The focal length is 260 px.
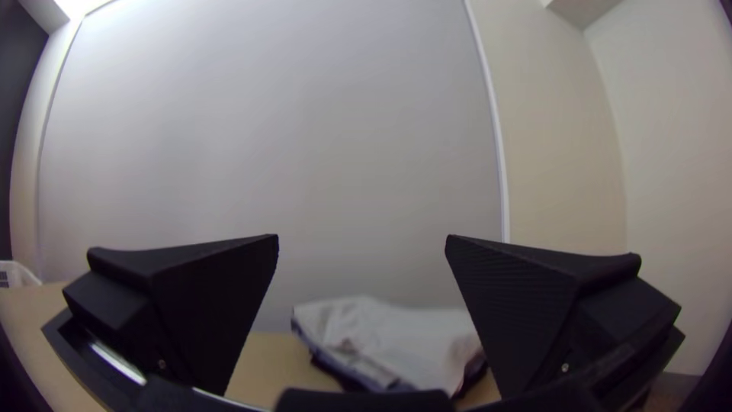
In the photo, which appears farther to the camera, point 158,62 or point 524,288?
point 158,62

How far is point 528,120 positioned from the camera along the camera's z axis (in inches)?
30.71

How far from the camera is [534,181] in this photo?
746 mm

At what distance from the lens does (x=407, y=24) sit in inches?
30.38

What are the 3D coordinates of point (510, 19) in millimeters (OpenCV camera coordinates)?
(618, -668, 853)

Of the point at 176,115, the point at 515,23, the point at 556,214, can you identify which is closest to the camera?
the point at 176,115

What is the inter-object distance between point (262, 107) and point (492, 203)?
0.726 meters

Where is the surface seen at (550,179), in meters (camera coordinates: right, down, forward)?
(0.655, 0.016, 0.764)

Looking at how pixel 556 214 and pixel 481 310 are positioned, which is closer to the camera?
pixel 481 310

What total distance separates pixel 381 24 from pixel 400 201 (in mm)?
570

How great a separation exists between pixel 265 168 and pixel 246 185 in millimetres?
67

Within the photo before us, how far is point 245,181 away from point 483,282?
655 millimetres

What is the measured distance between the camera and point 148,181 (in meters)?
0.574

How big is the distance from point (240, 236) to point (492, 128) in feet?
2.656

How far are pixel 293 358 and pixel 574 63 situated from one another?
158.1 cm

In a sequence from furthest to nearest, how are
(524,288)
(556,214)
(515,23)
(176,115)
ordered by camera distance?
1. (515,23)
2. (556,214)
3. (176,115)
4. (524,288)

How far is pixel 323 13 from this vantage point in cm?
72.8

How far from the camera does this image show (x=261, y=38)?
2.251ft

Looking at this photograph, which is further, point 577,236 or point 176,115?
point 577,236

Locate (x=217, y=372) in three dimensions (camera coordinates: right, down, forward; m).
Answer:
(-0.045, 0.059, 0.052)

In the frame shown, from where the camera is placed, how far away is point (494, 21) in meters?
0.825

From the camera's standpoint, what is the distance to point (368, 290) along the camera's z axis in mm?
629

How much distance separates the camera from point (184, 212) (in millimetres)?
585
